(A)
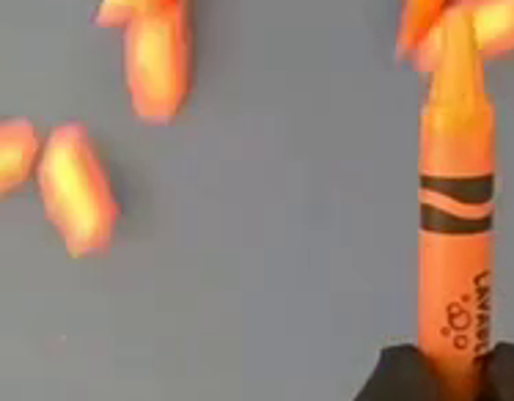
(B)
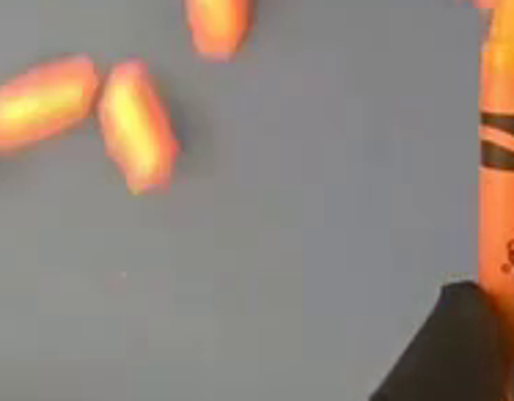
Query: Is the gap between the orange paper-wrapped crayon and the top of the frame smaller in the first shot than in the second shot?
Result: no
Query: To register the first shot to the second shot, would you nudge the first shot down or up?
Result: up
